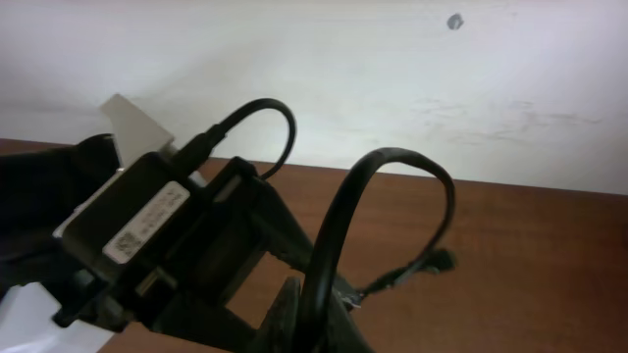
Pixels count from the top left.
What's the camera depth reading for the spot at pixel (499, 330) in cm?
Roughly 48.5 cm.
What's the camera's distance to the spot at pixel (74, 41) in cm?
I'd estimate 49.6 cm.
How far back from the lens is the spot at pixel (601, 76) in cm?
That's 39.6 cm.
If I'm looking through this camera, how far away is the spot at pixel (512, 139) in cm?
51.3 cm, roughly.
